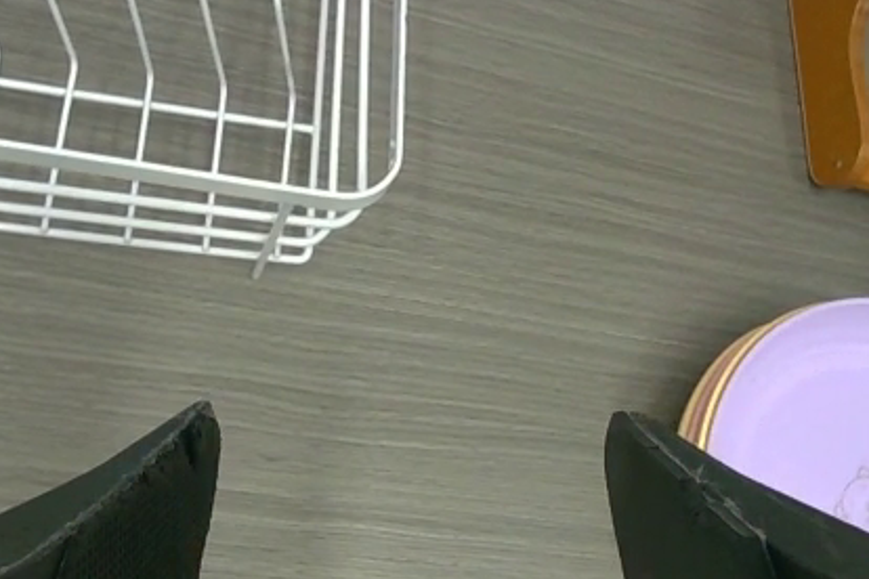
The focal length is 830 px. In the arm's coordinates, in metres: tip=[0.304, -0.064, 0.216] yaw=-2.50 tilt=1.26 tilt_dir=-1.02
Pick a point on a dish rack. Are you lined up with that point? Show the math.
Dish rack: at (145, 51)
Where the gripper would land if lowered straight down: (281, 548)
Error right in the image ≈ -0.076 m
Error up in the image ≈ 0.208 m
Image right, in the arm's axes = (cos(yaw), sin(yaw)) = (cos(-2.50), sin(-2.50)) = (-0.801, -0.598)
Image up, in the arm's axes = (-sin(yaw), cos(yaw)) = (0.598, -0.801)
Move = error right × image right + error up × image up = -0.076 × (-0.801, -0.598) + 0.208 × (0.598, -0.801) = (0.185, -0.121) m
New position = tip + move = (0.304, -0.064) + (0.185, -0.121) = (0.489, -0.185) m
Length of the move = √(0.185² + (-0.121)²) = 0.221 m
Lined up (within 0.02 m)? 0.221 ≥ 0.02, so no
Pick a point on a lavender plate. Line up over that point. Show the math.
Lavender plate: at (867, 408)
Where the gripper would land if lowered straight down: (281, 548)
Error right in the image ≈ 0.281 m
Error up in the image ≈ 0.074 m
Image right, in the arm's axes = (cos(yaw), sin(yaw)) = (cos(-2.50), sin(-2.50)) = (-0.801, -0.598)
Image up, in the arm's axes = (-sin(yaw), cos(yaw)) = (0.598, -0.801)
Move = error right × image right + error up × image up = 0.281 × (-0.801, -0.598) + 0.074 × (0.598, -0.801) = (-0.181, -0.227) m
New position = tip + move = (0.304, -0.064) + (-0.181, -0.227) = (0.123, -0.291) m
Length of the move = √((-0.181)² + (-0.227)²) = 0.290 m
Lined up before the move (within 0.02 m)? 0.290 ≥ 0.02, so no
